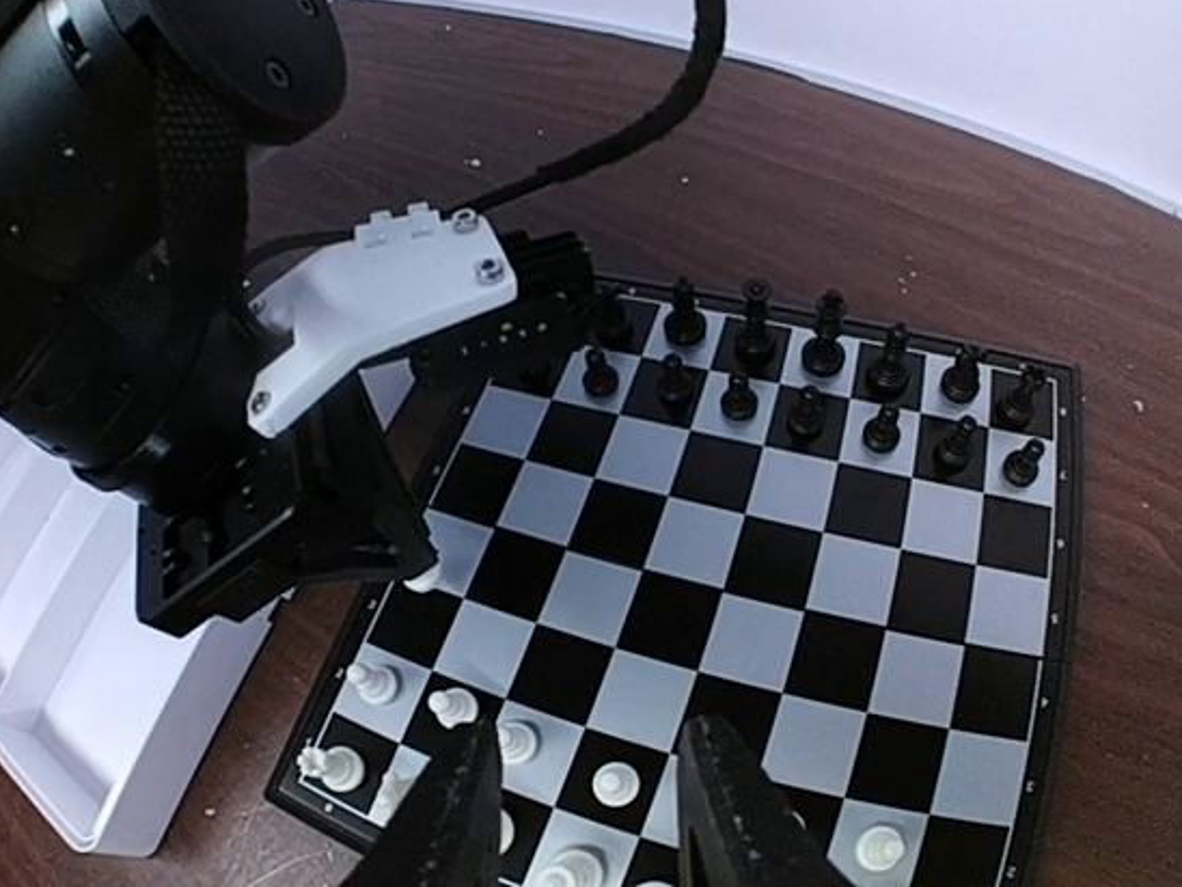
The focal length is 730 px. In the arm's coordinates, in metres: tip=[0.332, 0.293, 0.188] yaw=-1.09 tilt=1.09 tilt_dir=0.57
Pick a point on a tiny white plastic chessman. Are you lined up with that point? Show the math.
Tiny white plastic chessman: at (881, 849)
Where the gripper would land if lowered vertically: (667, 812)
Offset right in the image ≈ 0.071 m
Offset up in the image ≈ -0.021 m
Image right, in the arm's axes = (cos(yaw), sin(yaw)) = (cos(-1.09), sin(-1.09)) = (0.462, -0.887)
Image up, in the arm's axes = (-sin(yaw), cos(yaw)) = (0.887, 0.462)
Move = offset right * image right + offset up * image up = 0.071 * (0.462, -0.887) + (-0.021) * (0.887, 0.462) = (0.014, -0.073) m
Goal = tip + move = (0.332, 0.293) + (0.014, -0.073) = (0.346, 0.220) m
Length of the move = sqrt(0.014^2 + (-0.073)^2) = 0.074 m
Lined up (within 0.02 m)? 0.074 >= 0.02, so no
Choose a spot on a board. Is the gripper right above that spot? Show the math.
Board: at (656, 568)
Where the gripper would land if lowered vertically: (667, 812)
Offset right in the image ≈ 0.000 m
Offset up in the image ≈ 0.093 m
Image right, in the arm's axes = (cos(yaw), sin(yaw)) = (cos(-1.09), sin(-1.09)) = (0.462, -0.887)
Image up, in the arm's axes = (-sin(yaw), cos(yaw)) = (0.887, 0.462)
Move = offset right * image right + offset up * image up = 0.000 * (0.462, -0.887) + 0.093 * (0.887, 0.462) = (0.082, 0.043) m
Goal = tip + move = (0.332, 0.293) + (0.082, 0.043) = (0.414, 0.336) m
Length of the move = sqrt(0.082^2 + 0.043^2) = 0.093 m
Lined up (within 0.02 m)? 0.093 >= 0.02, so no
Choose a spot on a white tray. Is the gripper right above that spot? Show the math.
White tray: at (9, 575)
Where the gripper would land if lowered vertically: (667, 812)
Offset right in the image ≈ -0.367 m
Offset up in the image ≈ 0.093 m
Image right, in the arm's axes = (cos(yaw), sin(yaw)) = (cos(-1.09), sin(-1.09)) = (0.462, -0.887)
Image up, in the arm's axes = (-sin(yaw), cos(yaw)) = (0.887, 0.462)
Move = offset right * image right + offset up * image up = -0.367 * (0.462, -0.887) + 0.093 * (0.887, 0.462) = (-0.087, 0.368) m
Goal = tip + move = (0.332, 0.293) + (-0.087, 0.368) = (0.245, 0.661) m
Length of the move = sqrt((-0.087)^2 + 0.368^2) = 0.378 m
Lined up (within 0.02 m)? 0.378 >= 0.02, so no
